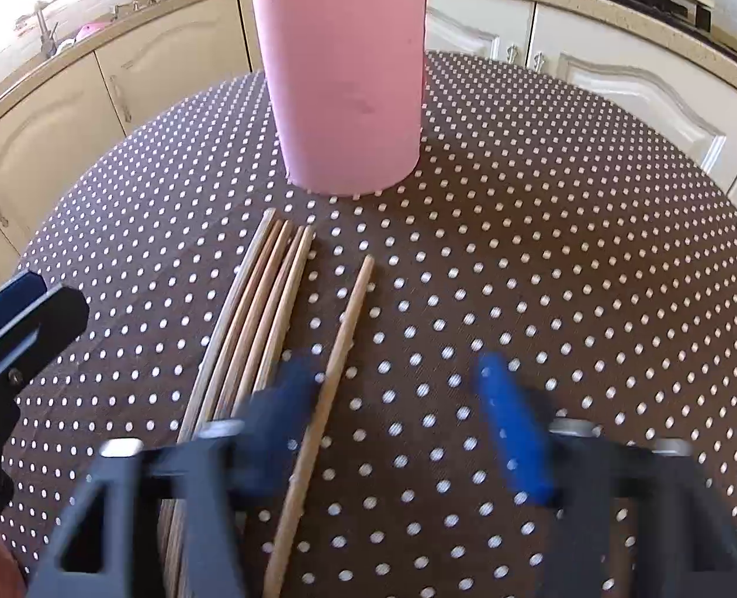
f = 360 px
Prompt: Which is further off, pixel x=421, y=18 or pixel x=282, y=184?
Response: Pixel x=282, y=184.

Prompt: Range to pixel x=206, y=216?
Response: Approx. 18.5 cm.

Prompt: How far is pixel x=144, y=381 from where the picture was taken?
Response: Approx. 13.2 cm.

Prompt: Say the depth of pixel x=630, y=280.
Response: Approx. 14.3 cm.

